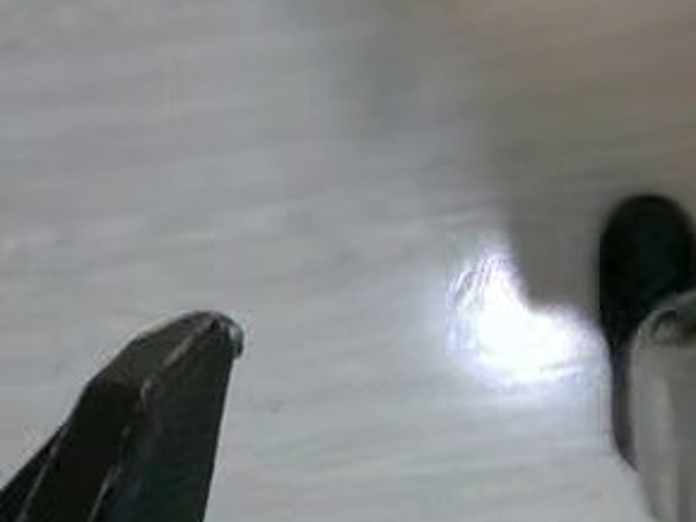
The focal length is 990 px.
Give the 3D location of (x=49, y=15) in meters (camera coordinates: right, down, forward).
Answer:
(-0.185, -0.154, 0.630)

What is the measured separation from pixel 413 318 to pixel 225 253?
0.410 ft

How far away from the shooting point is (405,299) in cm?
62.4

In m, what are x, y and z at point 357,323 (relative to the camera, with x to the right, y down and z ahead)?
(0.007, 0.039, 0.632)

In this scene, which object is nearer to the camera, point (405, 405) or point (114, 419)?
point (114, 419)

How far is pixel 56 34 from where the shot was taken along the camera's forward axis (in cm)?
63.1

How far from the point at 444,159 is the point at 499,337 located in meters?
0.117

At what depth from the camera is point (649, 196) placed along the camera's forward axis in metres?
0.589

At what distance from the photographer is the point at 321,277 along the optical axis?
0.630 meters

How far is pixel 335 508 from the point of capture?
0.656m

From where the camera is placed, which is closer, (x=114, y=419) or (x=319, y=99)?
(x=114, y=419)

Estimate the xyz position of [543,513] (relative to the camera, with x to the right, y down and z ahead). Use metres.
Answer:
(0.125, 0.161, 0.634)

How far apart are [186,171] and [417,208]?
14.6cm

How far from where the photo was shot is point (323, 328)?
0.635 metres

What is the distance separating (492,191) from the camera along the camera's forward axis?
23.78 inches

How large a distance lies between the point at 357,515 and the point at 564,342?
0.176m

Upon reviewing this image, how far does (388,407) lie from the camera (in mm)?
639

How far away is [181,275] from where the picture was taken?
2.107ft

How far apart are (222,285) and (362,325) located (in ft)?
0.301

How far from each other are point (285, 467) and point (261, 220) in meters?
0.162
